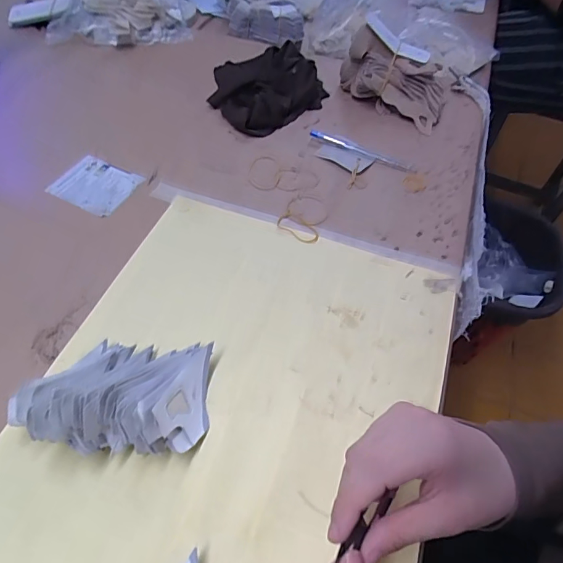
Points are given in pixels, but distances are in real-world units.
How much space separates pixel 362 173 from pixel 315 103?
151 millimetres

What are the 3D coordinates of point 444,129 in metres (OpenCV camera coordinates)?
(0.214, -0.201, 0.570)

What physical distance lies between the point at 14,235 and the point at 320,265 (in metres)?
0.320

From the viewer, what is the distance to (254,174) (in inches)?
19.86

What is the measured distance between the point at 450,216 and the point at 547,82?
0.750 m

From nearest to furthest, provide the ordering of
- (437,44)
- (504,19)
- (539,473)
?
(539,473), (437,44), (504,19)

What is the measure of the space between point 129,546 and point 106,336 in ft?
0.522

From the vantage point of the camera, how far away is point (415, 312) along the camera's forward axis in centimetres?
41.3

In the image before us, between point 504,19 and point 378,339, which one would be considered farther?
point 504,19

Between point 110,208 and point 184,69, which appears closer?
point 110,208

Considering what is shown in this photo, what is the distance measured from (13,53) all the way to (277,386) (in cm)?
64.6

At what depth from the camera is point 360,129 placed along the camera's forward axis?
1.853 feet

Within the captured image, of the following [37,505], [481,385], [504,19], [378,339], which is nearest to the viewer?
[37,505]

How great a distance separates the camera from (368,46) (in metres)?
0.557

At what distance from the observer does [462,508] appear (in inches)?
9.87

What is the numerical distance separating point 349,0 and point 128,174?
49.4cm

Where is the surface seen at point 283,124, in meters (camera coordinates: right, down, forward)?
(0.003, -0.210, 0.575)

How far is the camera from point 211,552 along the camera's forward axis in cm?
29.9

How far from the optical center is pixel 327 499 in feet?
1.052

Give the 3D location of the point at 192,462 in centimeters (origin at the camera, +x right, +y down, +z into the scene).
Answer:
(-6.7, 13.5, 32.9)

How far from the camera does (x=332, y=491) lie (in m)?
0.324

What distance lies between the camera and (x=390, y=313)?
0.409 metres

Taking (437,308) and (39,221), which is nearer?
(437,308)
